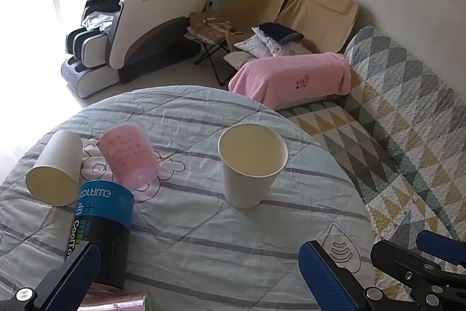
If the white paper cup at (253,153) were picked up and set down at the pink cup at (125,148), which way would it have moved across the image: left or right?
Left.

From this view, does the pink cup at (125,148) appear wider than 2.8cm? Reply YES or NO.
YES.

